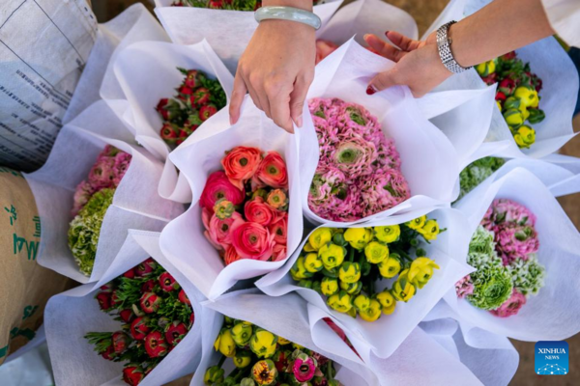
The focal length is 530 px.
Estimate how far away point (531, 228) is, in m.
0.84
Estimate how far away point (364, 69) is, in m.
0.74
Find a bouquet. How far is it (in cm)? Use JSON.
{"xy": [367, 265], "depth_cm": 74.1}
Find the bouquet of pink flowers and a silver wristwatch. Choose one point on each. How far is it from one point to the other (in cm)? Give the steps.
Bouquet of pink flowers: pixel (95, 205), depth ≈ 80.4 cm
Silver wristwatch: pixel (448, 49), depth ≈ 68.7 cm
Offset across the image ≈ 54.3 cm
Depth offset = 80.4 − 68.7 = 11.7 cm
Total distance = √(offset across the image² + depth offset²) = √(54.3² + 11.7²) = 55.5 cm
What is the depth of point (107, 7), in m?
1.11
